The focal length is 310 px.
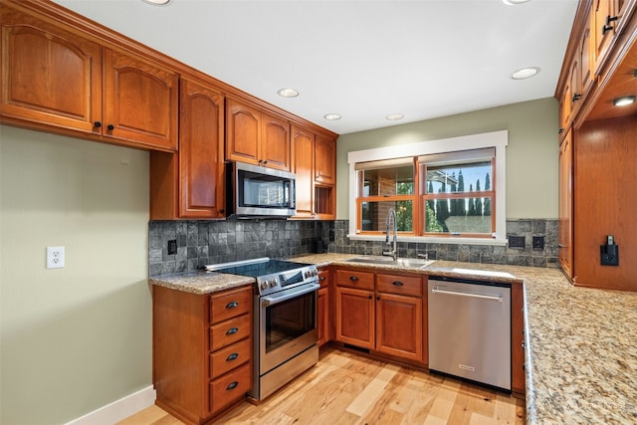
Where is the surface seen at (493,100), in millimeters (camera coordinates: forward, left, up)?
(2742, -1540, 992)

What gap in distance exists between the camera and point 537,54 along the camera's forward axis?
1958 millimetres

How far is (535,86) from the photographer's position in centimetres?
244

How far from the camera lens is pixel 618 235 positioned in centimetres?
183

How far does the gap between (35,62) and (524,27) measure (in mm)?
2523

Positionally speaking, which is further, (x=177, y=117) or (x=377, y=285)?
(x=377, y=285)

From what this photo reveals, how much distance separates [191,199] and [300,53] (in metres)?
1.23

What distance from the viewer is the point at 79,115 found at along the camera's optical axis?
1664mm

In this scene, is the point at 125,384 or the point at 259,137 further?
the point at 259,137

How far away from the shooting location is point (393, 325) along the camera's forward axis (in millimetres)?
2773

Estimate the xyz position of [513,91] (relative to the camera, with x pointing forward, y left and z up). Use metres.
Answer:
(2.54, -1.59, 0.99)

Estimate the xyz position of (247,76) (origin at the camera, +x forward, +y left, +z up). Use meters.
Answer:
(2.29, 0.53, 1.01)

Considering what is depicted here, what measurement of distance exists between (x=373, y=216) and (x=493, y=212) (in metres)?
1.27

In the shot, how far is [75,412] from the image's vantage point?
1.87m

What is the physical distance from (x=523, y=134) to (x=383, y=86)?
4.60 feet

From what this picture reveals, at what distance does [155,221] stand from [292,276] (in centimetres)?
110

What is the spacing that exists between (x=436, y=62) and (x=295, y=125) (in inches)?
61.7

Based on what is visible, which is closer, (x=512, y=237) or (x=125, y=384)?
(x=125, y=384)

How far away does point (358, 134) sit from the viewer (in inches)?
148

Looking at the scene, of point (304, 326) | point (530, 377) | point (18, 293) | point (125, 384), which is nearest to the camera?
point (530, 377)

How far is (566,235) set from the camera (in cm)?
217

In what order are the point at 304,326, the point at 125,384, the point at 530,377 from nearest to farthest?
the point at 530,377, the point at 125,384, the point at 304,326

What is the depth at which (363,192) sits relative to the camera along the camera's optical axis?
12.5 ft
